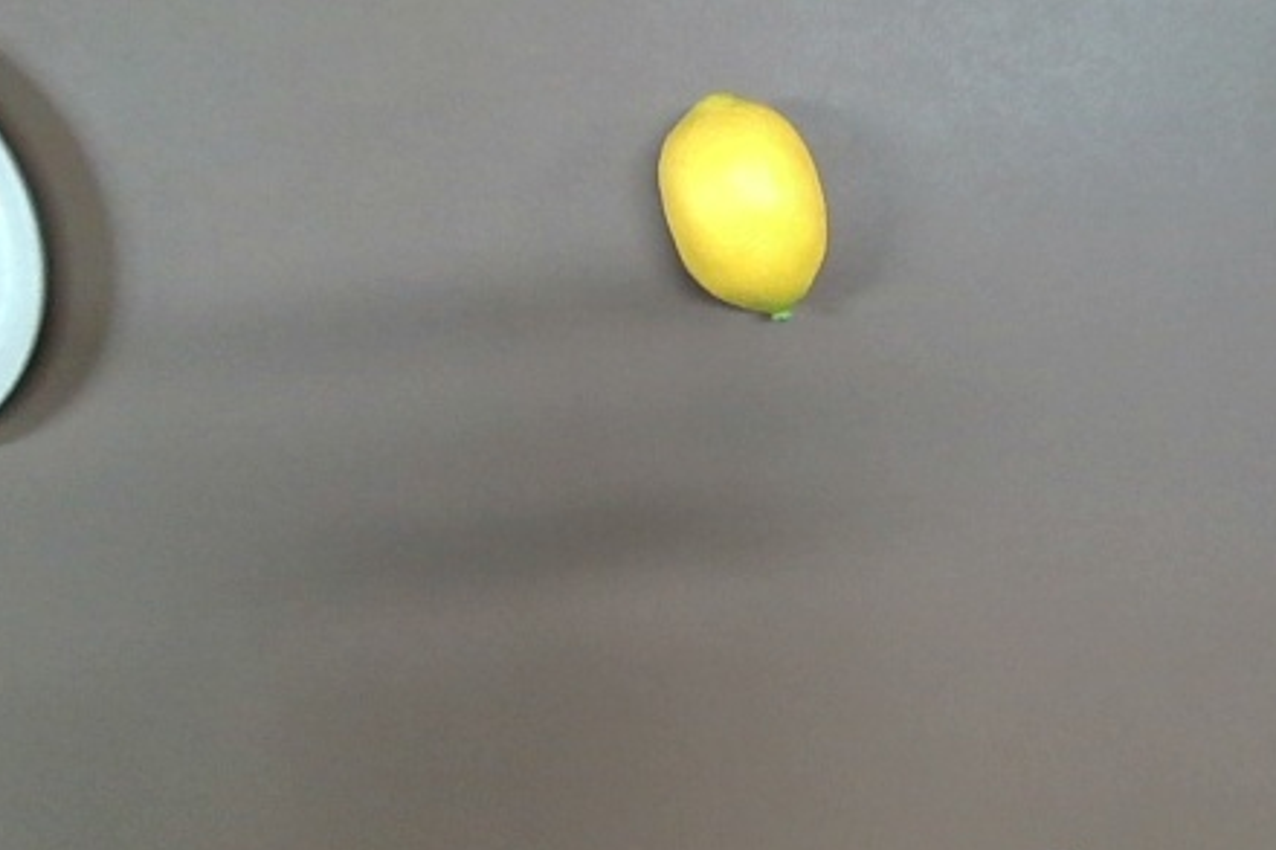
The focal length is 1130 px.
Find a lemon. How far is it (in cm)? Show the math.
Position in the image: (740, 184)
Endpoints: (742, 100), (742, 306)
Apparent size = 306 - 100 = 206 px
Real size ≈ 8.0 cm
Depth = focal length * real size / apparent size = 1130 * 8.0 / 206 = 43.9 cm
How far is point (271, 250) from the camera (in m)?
0.497
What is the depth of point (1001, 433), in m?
0.508
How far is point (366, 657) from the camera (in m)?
0.549
